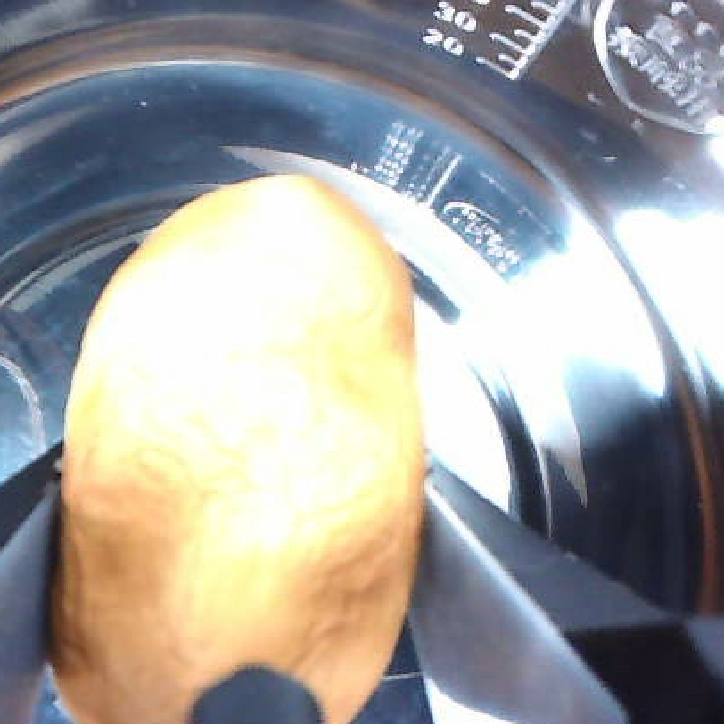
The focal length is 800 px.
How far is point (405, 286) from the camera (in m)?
0.112
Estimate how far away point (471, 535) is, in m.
0.101
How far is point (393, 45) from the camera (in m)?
0.138
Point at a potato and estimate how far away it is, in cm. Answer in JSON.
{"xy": [241, 478], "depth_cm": 8.9}
